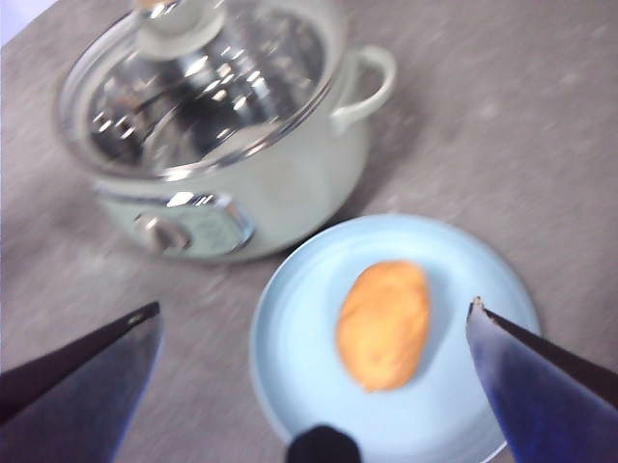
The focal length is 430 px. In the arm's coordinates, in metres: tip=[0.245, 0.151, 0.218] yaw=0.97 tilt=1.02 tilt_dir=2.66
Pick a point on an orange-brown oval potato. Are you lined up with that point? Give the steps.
Orange-brown oval potato: at (382, 327)
Where the gripper would land if lowered vertically: (366, 446)
Error right in the picture: about 0.019 m
Error up in the picture: about 0.058 m
Picture right, in the arm's axes = (cos(yaw), sin(yaw)) = (cos(0.97), sin(0.97)) = (0.565, 0.825)
Picture up, in the arm's axes = (-sin(yaw), cos(yaw)) = (-0.825, 0.565)
Move = error right * picture right + error up * picture up = 0.019 * (0.565, 0.825) + 0.058 * (-0.825, 0.565) = (-0.037, 0.048) m
Goal = tip + move = (0.245, 0.151) + (-0.037, 0.048) = (0.208, 0.199) m
Length of the move = sqrt((-0.037)^2 + 0.048^2) = 0.061 m
Lined up (within 0.02 m)? 0.061 >= 0.02, so no
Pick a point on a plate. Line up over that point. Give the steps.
Plate: at (398, 434)
Where the gripper would land if lowered vertically: (366, 446)
Error right in the picture: about 0.022 m
Error up in the picture: about 0.007 m
Picture right, in the arm's axes = (cos(yaw), sin(yaw)) = (cos(0.97), sin(0.97)) = (0.565, 0.825)
Picture up, in the arm's axes = (-sin(yaw), cos(yaw)) = (-0.825, 0.565)
Move = error right * picture right + error up * picture up = 0.022 * (0.565, 0.825) + 0.007 * (-0.825, 0.565) = (0.007, 0.022) m
Goal = tip + move = (0.245, 0.151) + (0.007, 0.022) = (0.252, 0.173) m
Length of the move = sqrt(0.007^2 + 0.022^2) = 0.023 m
Lined up before the move (within 0.02 m)? 0.023 >= 0.02, so no
